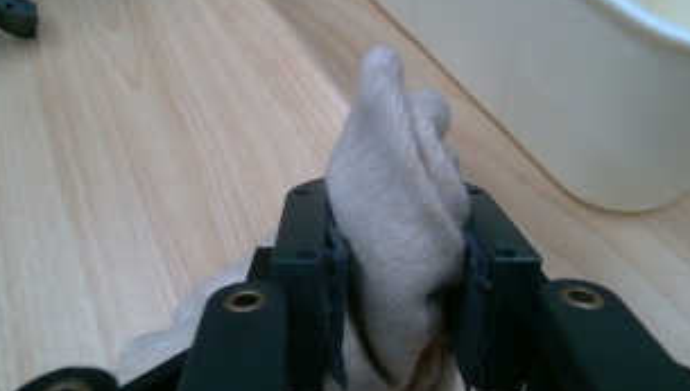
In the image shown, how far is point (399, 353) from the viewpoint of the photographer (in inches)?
3.22

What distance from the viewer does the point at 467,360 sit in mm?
80

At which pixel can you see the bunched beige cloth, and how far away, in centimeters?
[401, 213], 8.0 centimeters

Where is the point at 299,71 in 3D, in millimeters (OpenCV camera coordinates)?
(-20, -56, 218)

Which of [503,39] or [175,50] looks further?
[175,50]

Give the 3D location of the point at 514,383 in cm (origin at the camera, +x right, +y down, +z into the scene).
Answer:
(2.6, 2.9, 7.7)

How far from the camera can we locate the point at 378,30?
0.746ft

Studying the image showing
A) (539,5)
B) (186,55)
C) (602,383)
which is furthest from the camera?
(186,55)

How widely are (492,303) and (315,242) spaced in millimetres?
28

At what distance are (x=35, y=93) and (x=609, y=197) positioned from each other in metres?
0.245

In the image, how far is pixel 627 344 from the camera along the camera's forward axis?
60mm

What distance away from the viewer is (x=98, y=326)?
16.2 centimetres

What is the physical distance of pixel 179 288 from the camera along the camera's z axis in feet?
0.545

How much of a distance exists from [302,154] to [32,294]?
107 mm

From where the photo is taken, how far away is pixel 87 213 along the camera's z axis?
18.6cm

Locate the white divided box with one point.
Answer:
(587, 84)

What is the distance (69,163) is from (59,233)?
3.4cm

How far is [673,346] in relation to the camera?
142 millimetres

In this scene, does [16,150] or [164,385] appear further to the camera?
[16,150]
